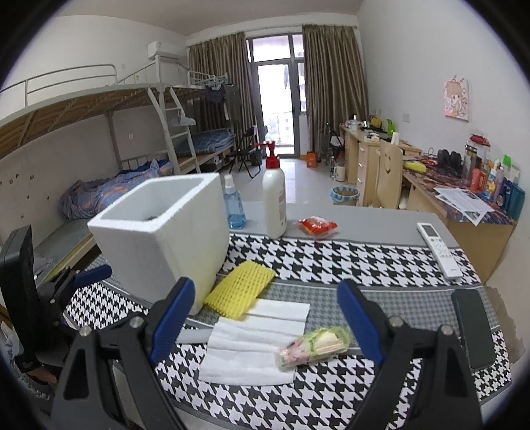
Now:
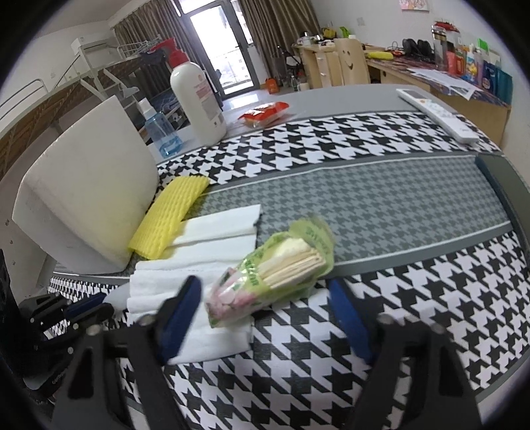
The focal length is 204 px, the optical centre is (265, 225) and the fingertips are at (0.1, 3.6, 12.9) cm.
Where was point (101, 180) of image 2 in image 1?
[199, 247]
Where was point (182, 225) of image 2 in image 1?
[255, 301]
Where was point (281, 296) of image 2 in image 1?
[317, 359]
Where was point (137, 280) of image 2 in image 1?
[221, 328]
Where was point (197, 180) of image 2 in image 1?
[267, 271]
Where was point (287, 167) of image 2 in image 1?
[328, 281]
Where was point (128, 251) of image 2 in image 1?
[202, 303]
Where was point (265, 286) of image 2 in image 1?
[316, 352]
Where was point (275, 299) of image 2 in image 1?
[313, 359]
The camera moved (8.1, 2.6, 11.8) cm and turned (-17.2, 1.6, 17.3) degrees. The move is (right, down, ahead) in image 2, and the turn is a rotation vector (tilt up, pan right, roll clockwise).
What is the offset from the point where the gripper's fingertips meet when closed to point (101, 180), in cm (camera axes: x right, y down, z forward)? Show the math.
Same point in image 1: (199, 247)
Lens distortion: too large to triangulate
Estimated depth ≈ 16.7 cm
Right of the camera ≈ -18.3 cm
Down from the camera ≈ -5.0 cm
Offset = (right, down, depth) − fingertips = (-18.3, -5.0, 16.7) − (0.1, 3.6, 12.9) = (-18.4, -8.6, 3.8) cm
Would closing now pinch that exact spot? no
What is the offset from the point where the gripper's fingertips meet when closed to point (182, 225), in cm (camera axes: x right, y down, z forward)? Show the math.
Same point in image 1: (255, 301)
Lens distortion: small
Corrected for the turn = (255, 301) rotated by (17.2, -1.6, -17.3) degrees = (263, 238)
Shift in x = 263 − 182 = 81 px
Pixels from centre = 263 − 265 = -2 px
Depth = (focal length × move right − pixels from centre × move ahead) / shift = (204 × 8.1 − (-2) × 11.8) / 81 = (1652.4 − (-23.6)) / 81 = 1676 / 81 = 20.7 cm
Right of the camera ≈ -8.9 cm
Down from the camera ≈ 0.0 cm
Offset = (right, down, depth) − fingertips = (-8.9, 0.0, 20.7) − (0.1, 3.6, 12.9) = (-9.0, -3.6, 7.8) cm
Would closing now pinch that exact spot? no
